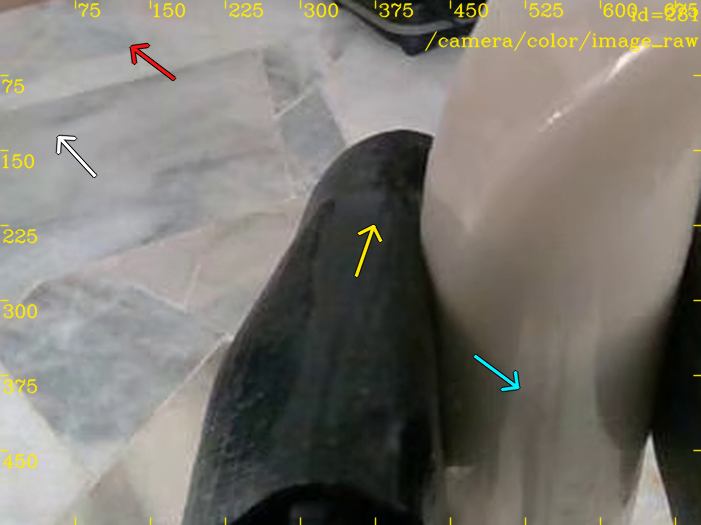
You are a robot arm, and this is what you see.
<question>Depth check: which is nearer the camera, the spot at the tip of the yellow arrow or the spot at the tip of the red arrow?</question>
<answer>the spot at the tip of the yellow arrow</answer>
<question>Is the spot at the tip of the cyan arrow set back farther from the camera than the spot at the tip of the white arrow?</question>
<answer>nope</answer>
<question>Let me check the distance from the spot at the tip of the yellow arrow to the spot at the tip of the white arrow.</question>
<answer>~115.5 cm</answer>
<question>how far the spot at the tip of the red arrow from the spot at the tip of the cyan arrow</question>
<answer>~128.5 cm</answer>
